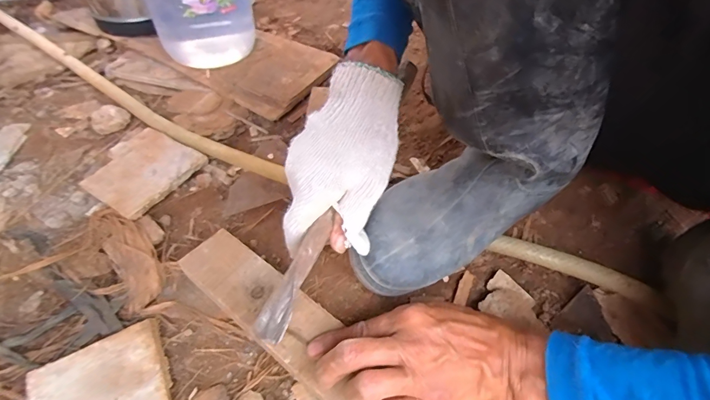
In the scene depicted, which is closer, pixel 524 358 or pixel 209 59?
pixel 524 358

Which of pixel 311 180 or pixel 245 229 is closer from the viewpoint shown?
pixel 311 180

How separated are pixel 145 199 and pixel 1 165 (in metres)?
0.214

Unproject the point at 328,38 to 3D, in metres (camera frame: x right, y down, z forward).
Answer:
(-0.045, -0.270, 0.657)

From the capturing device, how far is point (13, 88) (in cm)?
58.5

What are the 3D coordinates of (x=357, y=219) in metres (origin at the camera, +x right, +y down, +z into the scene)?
(0.002, 0.016, 0.327)

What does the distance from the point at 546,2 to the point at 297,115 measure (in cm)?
40.5

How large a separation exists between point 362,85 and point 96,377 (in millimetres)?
336

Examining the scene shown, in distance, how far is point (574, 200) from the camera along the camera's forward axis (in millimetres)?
441

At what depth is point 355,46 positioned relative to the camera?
33.7cm

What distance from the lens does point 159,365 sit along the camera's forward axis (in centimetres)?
34.2

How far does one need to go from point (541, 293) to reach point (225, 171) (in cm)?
38.5

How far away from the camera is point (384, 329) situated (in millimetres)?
293

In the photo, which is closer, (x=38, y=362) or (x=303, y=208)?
(x=303, y=208)

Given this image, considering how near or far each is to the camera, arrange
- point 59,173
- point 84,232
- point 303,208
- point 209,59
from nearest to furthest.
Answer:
point 303,208 < point 84,232 < point 59,173 < point 209,59

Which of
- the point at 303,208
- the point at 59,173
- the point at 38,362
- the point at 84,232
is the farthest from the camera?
the point at 59,173

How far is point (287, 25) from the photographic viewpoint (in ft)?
2.274

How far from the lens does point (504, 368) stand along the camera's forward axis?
27.4 cm

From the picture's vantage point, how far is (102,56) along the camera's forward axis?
2.148ft

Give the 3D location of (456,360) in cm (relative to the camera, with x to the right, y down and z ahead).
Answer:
(7.0, 11.1, 27.0)

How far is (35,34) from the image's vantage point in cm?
66.2

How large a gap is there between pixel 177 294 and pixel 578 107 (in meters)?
0.385

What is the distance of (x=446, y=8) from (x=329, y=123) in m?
0.139
